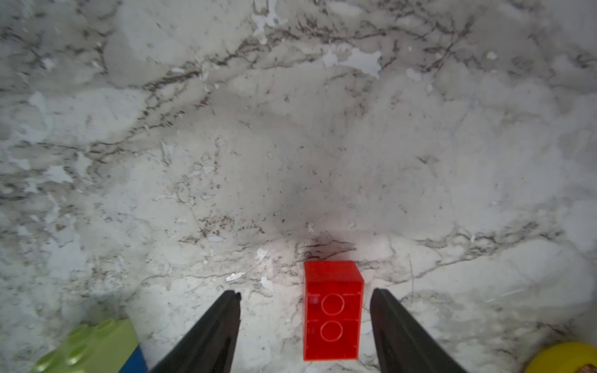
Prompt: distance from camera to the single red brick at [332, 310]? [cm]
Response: 11.7

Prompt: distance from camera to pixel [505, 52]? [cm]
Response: 12.0

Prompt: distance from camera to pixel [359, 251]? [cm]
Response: 13.6

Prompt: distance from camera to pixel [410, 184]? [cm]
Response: 13.0

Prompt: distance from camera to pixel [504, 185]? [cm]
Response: 13.4

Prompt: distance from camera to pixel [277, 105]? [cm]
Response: 11.7

